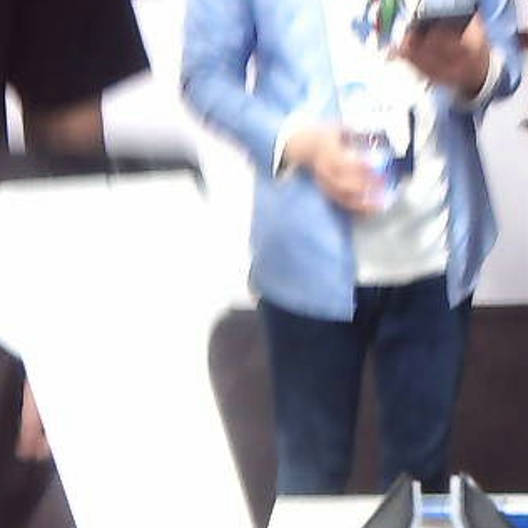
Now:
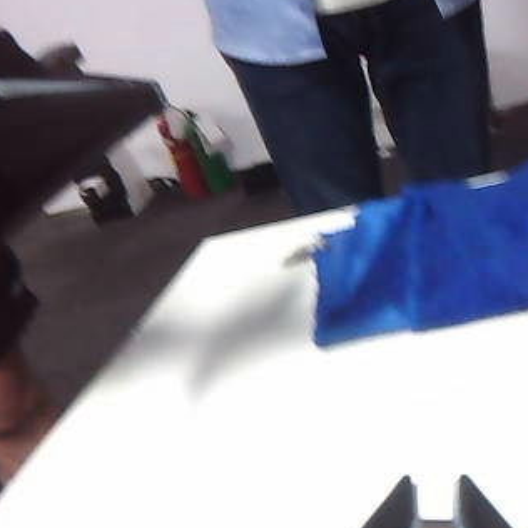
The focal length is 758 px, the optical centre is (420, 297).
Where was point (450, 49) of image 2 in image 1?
[448, 325]
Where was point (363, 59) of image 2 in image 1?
[374, 319]
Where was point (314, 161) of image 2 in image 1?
[314, 395]
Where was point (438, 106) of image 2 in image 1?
[428, 366]
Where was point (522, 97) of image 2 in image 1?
hidden
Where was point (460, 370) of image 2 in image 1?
out of view
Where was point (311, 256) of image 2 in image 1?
out of view
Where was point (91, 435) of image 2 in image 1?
out of view
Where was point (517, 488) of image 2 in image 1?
out of view
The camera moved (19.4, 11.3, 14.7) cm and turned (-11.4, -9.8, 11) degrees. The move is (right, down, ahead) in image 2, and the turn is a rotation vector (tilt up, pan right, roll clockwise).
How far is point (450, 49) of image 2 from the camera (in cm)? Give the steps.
Same point in image 1: (448, 325)
Lens distortion: small
Without the rotation = (448, 325) rotated by (11.4, 9.8, -11) degrees = (571, 154)
Shift in x = 571 - 450 = 121 px
Pixels from centre = 571 - 420 = 151 px
Depth = (focal length * move right - pixels from centre * move ahead) / shift = (758 * 19.4 - 151 * 14.7) / 121 = (14705.2 - 2219.7) / 121 = 12485.5 / 121 = 103.2 cm
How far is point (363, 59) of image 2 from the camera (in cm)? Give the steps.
Same point in image 1: (374, 319)
Lens distortion: small
Without the rotation = (374, 319) rotated by (11.4, 9.8, -11) degrees = (494, 163)
Shift in x = 494 - 363 = 131 px
Pixels from centre = 494 - 420 = 74 px
Depth = (focal length * move right - pixels from centre * move ahead) / shift = (758 * 19.4 - 74 * 14.7) / 131 = (14705.2 - 1087.8) / 131 = 13617.4 / 131 = 103.9 cm
